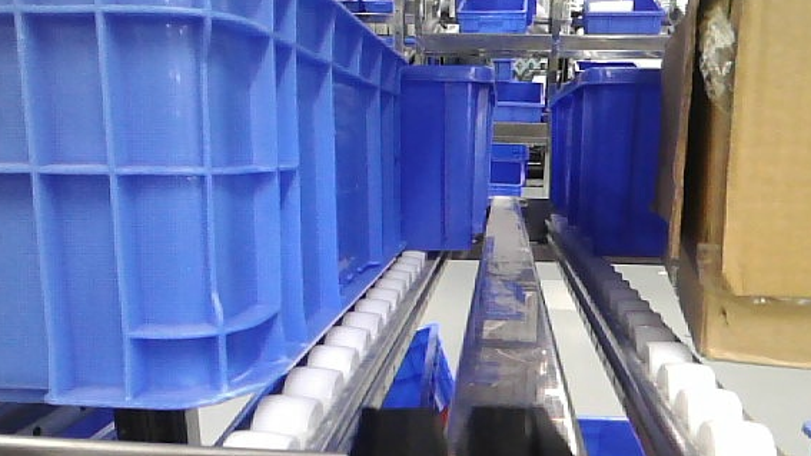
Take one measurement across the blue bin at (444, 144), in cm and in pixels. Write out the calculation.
Physical size ≈ 16.7 cm
Edge pixels: (442, 249), (447, 67)
Apparent size = √((447 - 442)² + (249 - 67)²) = 182 px
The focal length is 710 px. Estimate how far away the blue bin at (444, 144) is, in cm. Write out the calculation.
Depth = focal length · physical size / apparent size = 710 · 16.7 / 182 = 65.1 cm
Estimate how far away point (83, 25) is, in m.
0.223
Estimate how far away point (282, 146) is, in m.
0.292
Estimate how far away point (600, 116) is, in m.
0.633
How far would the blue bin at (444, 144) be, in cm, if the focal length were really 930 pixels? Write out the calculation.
Depth = focal length · physical size / apparent size = 930 · 16.7 / 182 = 85.3 cm
